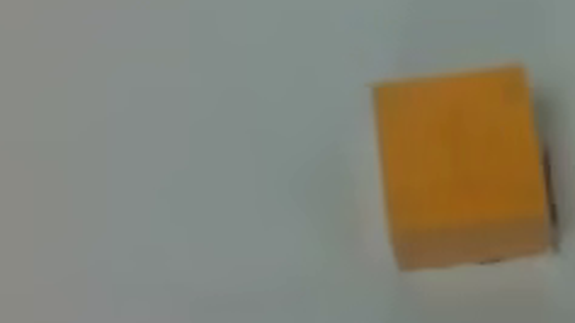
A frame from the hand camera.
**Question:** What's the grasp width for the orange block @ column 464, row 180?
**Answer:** Around 4 cm across.

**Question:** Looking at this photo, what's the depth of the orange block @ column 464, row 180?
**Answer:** That's 36 cm.

